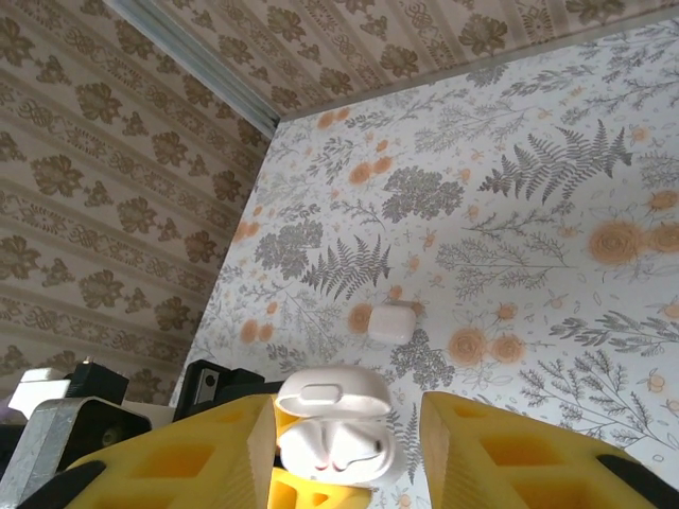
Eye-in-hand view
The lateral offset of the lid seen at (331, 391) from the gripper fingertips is 0.2 inches left.
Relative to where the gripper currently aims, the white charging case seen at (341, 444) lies 0.1 inches left and 1.9 inches down.
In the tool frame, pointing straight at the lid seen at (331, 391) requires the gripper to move down.
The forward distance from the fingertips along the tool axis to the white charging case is 1.3 inches.
